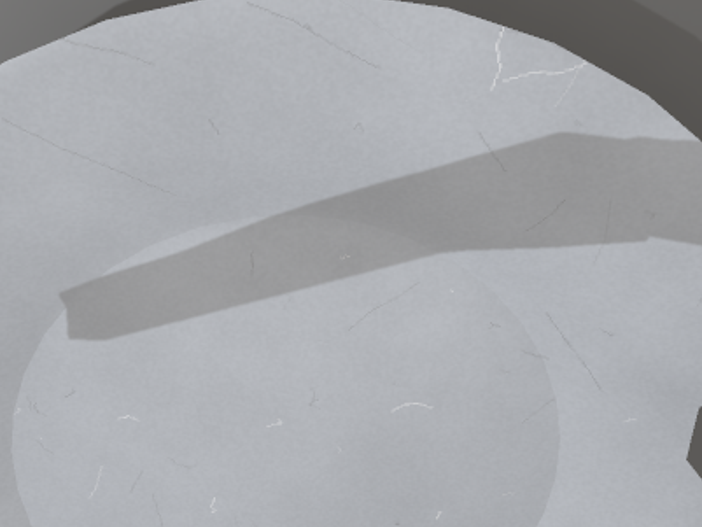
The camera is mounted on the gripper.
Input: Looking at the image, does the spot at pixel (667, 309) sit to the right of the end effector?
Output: Yep.
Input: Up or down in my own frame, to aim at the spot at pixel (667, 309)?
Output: up
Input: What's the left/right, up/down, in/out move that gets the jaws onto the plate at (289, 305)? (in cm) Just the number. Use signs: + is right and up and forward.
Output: -0.5, +0.9, +2.2
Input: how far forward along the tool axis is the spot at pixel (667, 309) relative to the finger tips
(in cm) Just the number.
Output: 1.1
